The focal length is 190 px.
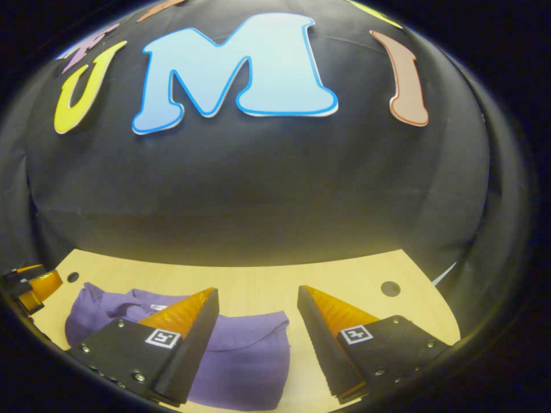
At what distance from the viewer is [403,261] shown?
1.278 feet

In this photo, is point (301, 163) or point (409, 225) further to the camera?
point (409, 225)

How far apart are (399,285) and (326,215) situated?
262 mm

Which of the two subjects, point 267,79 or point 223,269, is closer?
point 267,79

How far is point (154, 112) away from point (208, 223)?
256 millimetres

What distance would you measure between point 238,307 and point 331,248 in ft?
0.784

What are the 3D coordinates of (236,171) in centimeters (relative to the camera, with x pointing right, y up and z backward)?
(-6.1, 6.3, -28.5)

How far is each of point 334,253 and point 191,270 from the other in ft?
1.092

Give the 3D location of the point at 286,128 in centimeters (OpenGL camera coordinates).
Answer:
(1.9, 13.2, -25.5)

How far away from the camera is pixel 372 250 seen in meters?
0.416

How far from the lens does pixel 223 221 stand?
1.081 ft

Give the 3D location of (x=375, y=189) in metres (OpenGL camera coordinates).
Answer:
(0.198, 0.039, -0.328)

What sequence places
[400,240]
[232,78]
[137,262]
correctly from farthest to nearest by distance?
1. [400,240]
2. [137,262]
3. [232,78]

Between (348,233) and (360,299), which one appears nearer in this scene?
(360,299)

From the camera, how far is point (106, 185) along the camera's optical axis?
27.4 centimetres

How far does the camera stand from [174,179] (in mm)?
284

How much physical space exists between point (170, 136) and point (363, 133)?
12.71 inches

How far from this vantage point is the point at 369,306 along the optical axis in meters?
0.276

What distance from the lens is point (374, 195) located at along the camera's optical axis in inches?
13.15

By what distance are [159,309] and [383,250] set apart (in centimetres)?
54.2

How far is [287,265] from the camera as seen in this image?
400 mm

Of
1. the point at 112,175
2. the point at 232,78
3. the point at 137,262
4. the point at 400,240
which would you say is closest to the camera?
the point at 232,78

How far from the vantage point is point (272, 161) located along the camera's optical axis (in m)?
0.281
